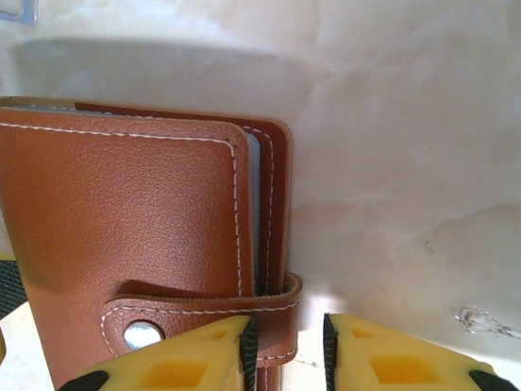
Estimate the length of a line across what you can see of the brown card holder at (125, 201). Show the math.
Physical span: about 7.1 cm
Opposite edges: (11, 242), (284, 267)
Span in pixels = sqrt((284 - 11)^2 + (267 - 242)^2) = 274 px
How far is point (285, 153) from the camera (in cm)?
8.3
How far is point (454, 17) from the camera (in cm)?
6.8
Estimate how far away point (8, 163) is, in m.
0.083
